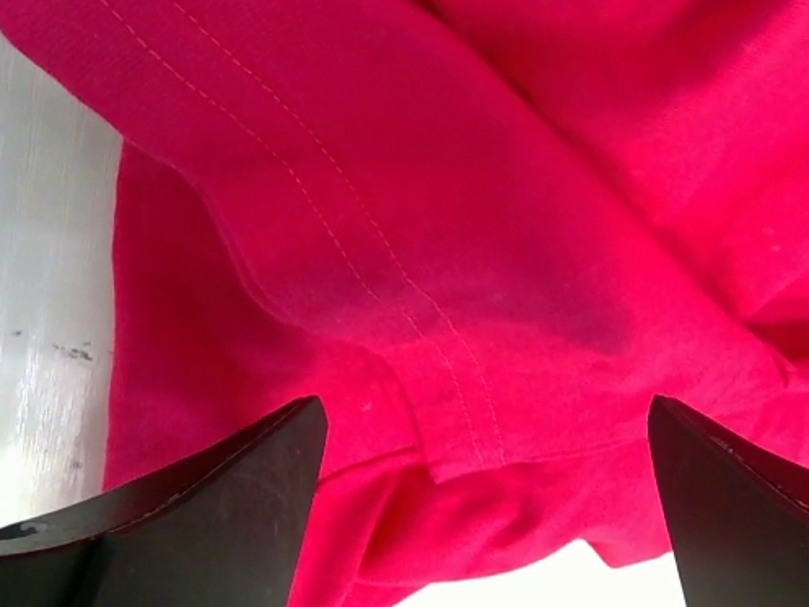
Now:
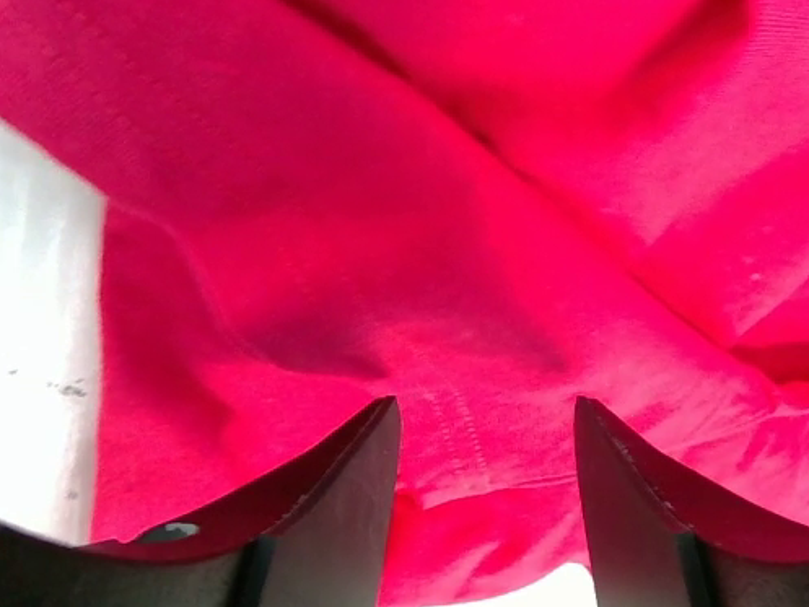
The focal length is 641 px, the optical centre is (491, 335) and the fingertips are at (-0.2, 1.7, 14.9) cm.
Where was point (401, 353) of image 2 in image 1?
[426, 316]
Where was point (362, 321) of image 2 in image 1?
[388, 280]
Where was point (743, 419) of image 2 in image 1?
[757, 393]
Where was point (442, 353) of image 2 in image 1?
[468, 317]
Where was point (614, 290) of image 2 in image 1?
[646, 255]
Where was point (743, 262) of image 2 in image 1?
[766, 235]
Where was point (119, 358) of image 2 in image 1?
[132, 319]
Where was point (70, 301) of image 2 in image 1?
[82, 257]
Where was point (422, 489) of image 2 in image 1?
[436, 461]
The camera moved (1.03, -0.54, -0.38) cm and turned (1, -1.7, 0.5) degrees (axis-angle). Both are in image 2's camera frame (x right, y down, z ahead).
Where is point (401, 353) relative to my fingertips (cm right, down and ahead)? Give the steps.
Match in image 1: (426, 316)
Lens distortion: small
With the camera's turn undone = (426, 316) rotated by (-1, 1.7, -0.5) degrees = (445, 328)
Disparity in x = 445 - 401 = 44 px
Pixels from centre = 445 - 491 = -46 px
Depth = (focal length * move right - pixels from centre * move ahead) / disparity = (641 * 1.03 - (-46) * (-0.38)) / 44 = (660.23 - 17.48) / 44 = 642.75 / 44 = 14.6 cm
Right of the camera = (x - centre x) * depth / focal length = (401 - 491) * 14.6 / 641 = -2.0 cm
Down from the camera = (y - centre y) * depth / focal length = (353 - 335) * 14.6 / 641 = 0.4 cm
From the fingertips = (right, down, depth) - fingertips = (-2.0, 0.4, 14.6) - (-0.2, 1.7, 14.9) = (-1.8, -1.3, -0.3) cm
If I closed now, would that point be between the fingertips? maybe
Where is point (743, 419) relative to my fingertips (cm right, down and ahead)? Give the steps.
Match in image 1: (757, 393)
Lens distortion: small
With the camera's turn undone = (757, 393) rotated by (-1, 1.7, -0.5) degrees = (781, 403)
Disparity in x = 781 - 743 = 38 px
Pixels from centre = 781 - 491 = 290 px
Depth = (focal length * move right - pixels from centre * move ahead) / disparity = (641 * 1.03 - 290 * (-0.38)) / 38 = (660.23 - (-110.2)) / 38 = 770.43 / 38 = 20.3 cm
Right of the camera = (x - centre x) * depth / focal length = (743 - 491) * 20.3 / 641 = 8.0 cm
Down from the camera = (y - centre y) * depth / focal length = (419 - 335) * 20.3 / 641 = 2.7 cm
From the fingertips = (right, down, depth) - fingertips = (8.0, 2.7, 20.3) - (-0.2, 1.7, 14.9) = (8.2, 1.0, 5.4) cm
If I closed now, would that point be between the fingertips? no
